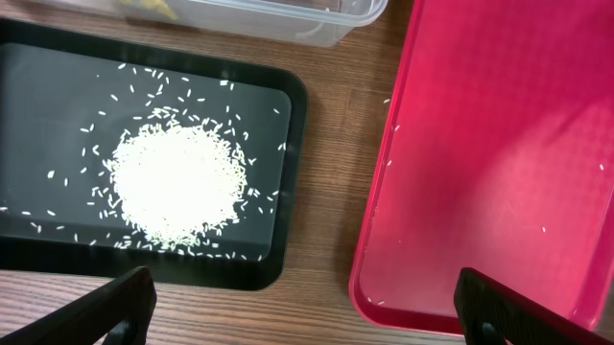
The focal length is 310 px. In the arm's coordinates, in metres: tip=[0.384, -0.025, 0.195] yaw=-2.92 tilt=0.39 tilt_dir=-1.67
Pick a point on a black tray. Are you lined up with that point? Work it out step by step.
Black tray: at (45, 254)
Going straight down, the gripper lands at: (278, 189)
Gap right in the image ~ -0.203 m
Gap up in the image ~ -0.055 m
Image right, in the arm's axes = (cos(yaw), sin(yaw)) = (cos(-2.92), sin(-2.92)) = (-0.976, -0.220)
Image up, in the arm's axes = (-sin(yaw), cos(yaw)) = (0.220, -0.976)
Move = gap right * image right + gap up * image up = -0.203 * (-0.976, -0.220) + (-0.055) * (0.220, -0.976) = (0.186, 0.098) m
New position = tip + move = (0.384, -0.025) + (0.186, 0.098) = (0.570, 0.073) m
Distance to move = sqrt(0.186**2 + 0.098**2) = 0.210 m
Lined up (within 0.02 m)? 0.210 >= 0.02, so no
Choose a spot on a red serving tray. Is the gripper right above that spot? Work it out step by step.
Red serving tray: at (493, 178)
Going straight down, the gripper lands at: (278, 189)
Gap right in the image ~ 0.227 m
Gap up in the image ~ 0.009 m
Image right, in the arm's axes = (cos(yaw), sin(yaw)) = (cos(-2.92), sin(-2.92)) = (-0.976, -0.220)
Image up, in the arm's axes = (-sin(yaw), cos(yaw)) = (0.220, -0.976)
Move = gap right * image right + gap up * image up = 0.227 * (-0.976, -0.220) + 0.009 * (0.220, -0.976) = (-0.220, -0.059) m
New position = tip + move = (0.384, -0.025) + (-0.220, -0.059) = (0.164, -0.084) m
Distance to move = sqrt((-0.220)**2 + (-0.059)**2) = 0.228 m
Lined up (within 0.02 m)? 0.228 >= 0.02, so no
